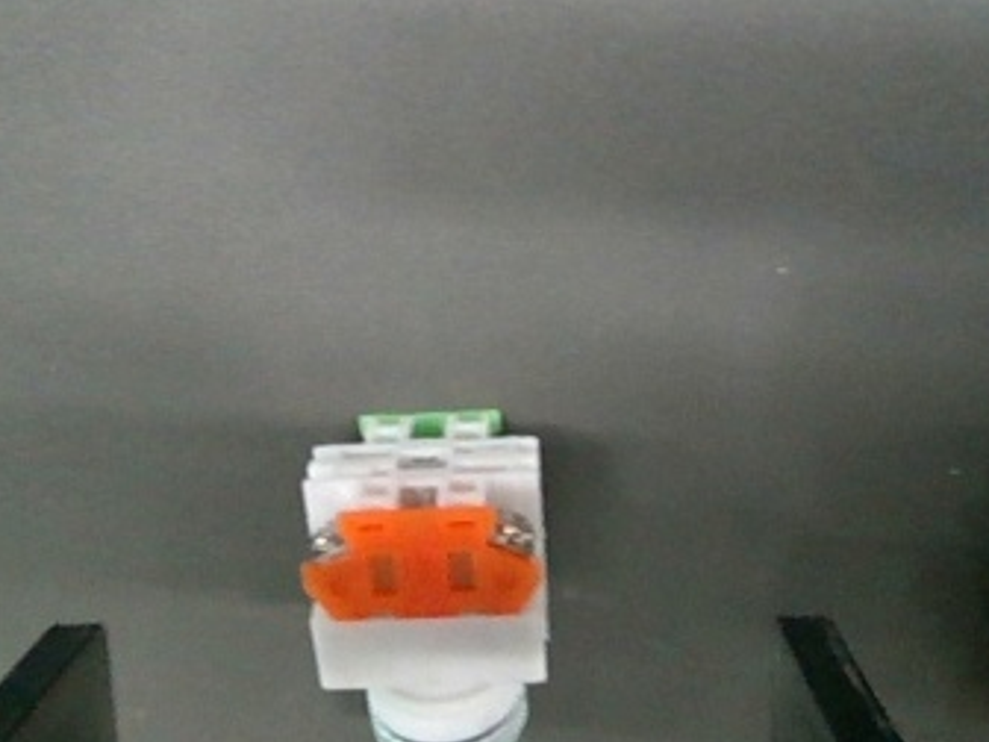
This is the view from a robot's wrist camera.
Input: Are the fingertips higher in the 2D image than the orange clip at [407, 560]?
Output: no
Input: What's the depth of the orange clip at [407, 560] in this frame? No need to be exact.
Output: 18 centimetres
